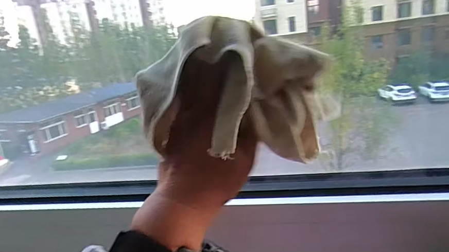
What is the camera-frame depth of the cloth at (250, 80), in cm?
27.0
